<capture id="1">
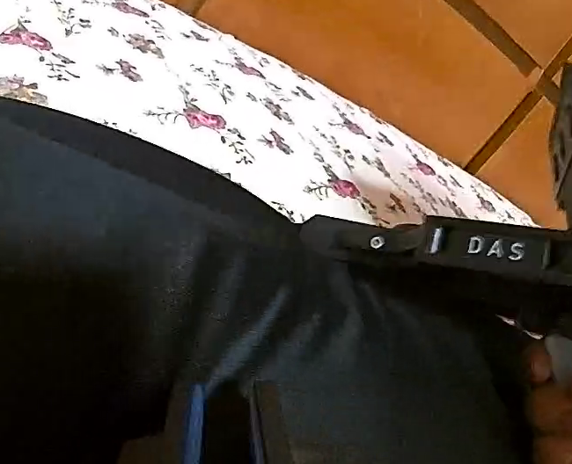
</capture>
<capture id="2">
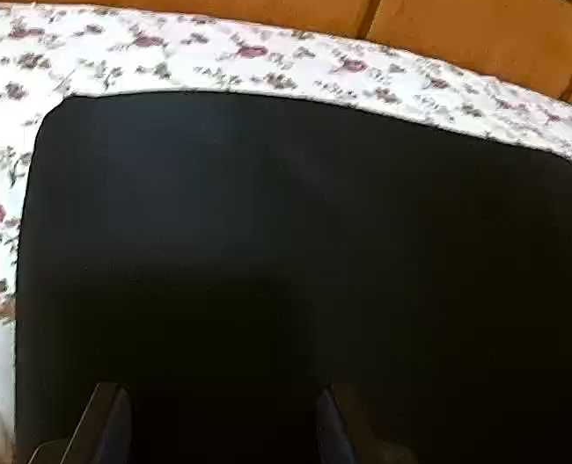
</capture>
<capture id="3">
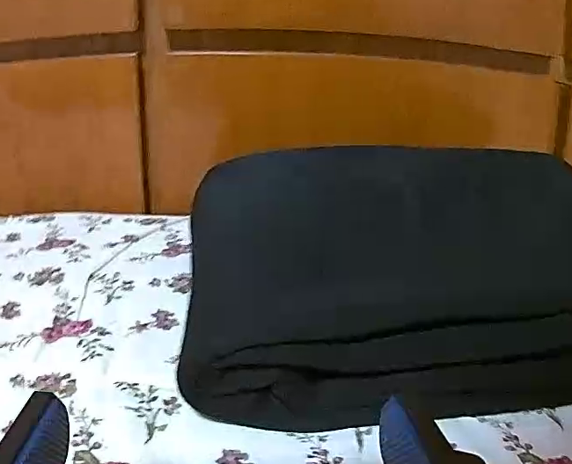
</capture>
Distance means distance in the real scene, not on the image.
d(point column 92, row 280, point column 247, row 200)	4.6 inches
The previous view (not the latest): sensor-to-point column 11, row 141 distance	10.7 inches
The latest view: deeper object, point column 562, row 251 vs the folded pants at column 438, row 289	point column 562, row 251
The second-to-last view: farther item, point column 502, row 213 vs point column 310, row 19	point column 310, row 19
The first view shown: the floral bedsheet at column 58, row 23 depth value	10.0 inches
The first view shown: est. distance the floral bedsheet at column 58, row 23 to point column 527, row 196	24.8 inches
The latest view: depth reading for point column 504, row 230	11.5 inches
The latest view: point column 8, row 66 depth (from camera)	17.4 inches
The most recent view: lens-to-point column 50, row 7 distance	16.8 inches
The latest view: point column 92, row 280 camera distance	13.4 inches
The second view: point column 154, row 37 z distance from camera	16.7 inches
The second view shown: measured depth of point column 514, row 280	8.6 inches
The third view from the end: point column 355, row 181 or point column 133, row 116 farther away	point column 355, row 181
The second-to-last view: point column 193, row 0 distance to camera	19.9 inches
